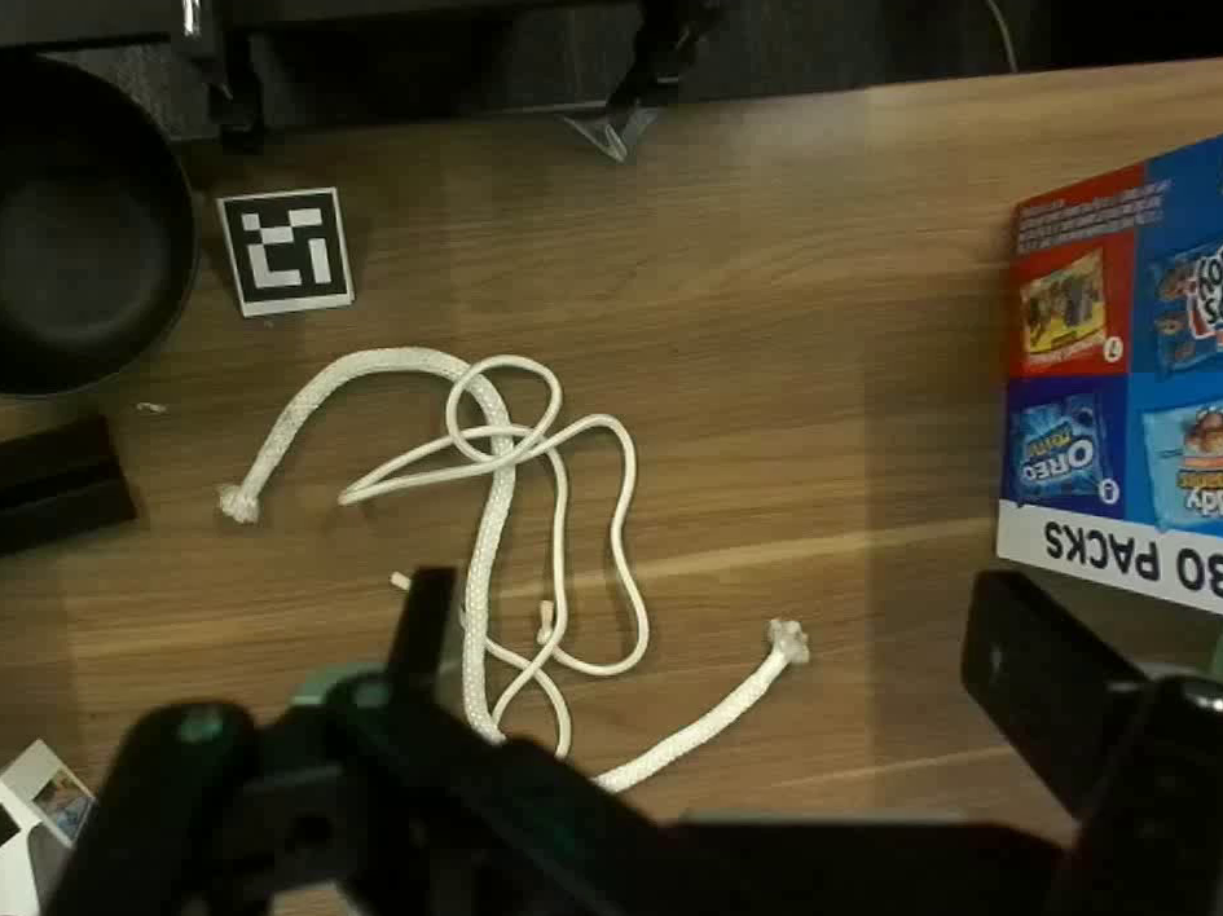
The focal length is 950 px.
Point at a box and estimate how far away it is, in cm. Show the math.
Pixel: (1174, 500)
Opposite edges: (1178, 149), (1178, 602)
Span in pixels = 602 − 149 = 453 px
Actual span ≈ 23.7 cm
Distance = focal length × actual span ÷ span in pixels = 950 × 23.7 ÷ 453 = 49.7 cm
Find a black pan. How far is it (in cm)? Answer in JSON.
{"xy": [18, 202], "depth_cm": 53.5}
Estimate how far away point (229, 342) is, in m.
0.564
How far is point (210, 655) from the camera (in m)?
0.587
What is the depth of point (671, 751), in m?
0.625
